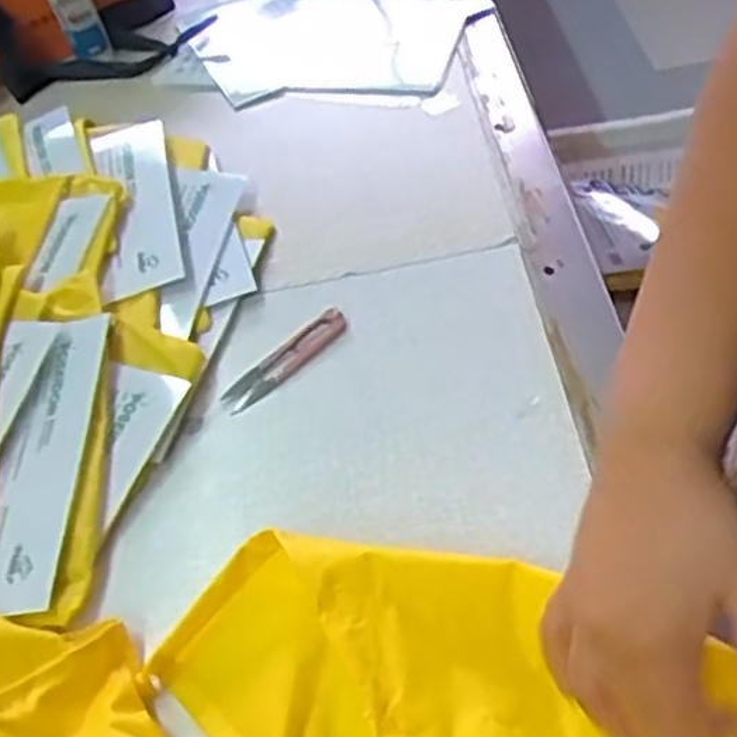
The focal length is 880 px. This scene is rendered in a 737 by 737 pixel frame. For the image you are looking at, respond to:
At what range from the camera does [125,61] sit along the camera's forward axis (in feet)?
3.00

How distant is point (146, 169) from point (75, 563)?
363mm

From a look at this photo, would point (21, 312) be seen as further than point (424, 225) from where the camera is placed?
No

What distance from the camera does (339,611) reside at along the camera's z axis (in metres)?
0.43

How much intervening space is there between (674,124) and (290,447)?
1243 mm

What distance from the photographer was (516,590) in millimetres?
444

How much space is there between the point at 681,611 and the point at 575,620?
0.06 metres

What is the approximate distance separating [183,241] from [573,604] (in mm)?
430

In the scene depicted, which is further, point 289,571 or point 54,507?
point 54,507

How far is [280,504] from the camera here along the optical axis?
21.16 inches

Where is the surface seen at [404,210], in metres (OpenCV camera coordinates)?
(0.030, -0.128, 0.716)

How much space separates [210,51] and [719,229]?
695 millimetres

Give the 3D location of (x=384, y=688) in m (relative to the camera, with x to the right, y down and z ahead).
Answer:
(0.008, 0.153, 0.415)

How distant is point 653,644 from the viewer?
0.34 m

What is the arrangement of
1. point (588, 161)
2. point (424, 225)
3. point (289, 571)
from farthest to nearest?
point (588, 161)
point (424, 225)
point (289, 571)

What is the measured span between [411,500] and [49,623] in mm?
213

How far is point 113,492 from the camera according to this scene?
54.9cm

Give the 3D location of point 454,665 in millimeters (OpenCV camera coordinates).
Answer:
(43, 146, 424)

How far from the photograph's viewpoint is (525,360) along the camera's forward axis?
0.58 meters

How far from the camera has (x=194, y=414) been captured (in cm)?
59.5

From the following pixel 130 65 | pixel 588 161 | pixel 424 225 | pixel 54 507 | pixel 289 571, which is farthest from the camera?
pixel 588 161

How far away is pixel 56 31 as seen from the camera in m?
0.89

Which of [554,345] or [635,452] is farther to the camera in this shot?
[554,345]
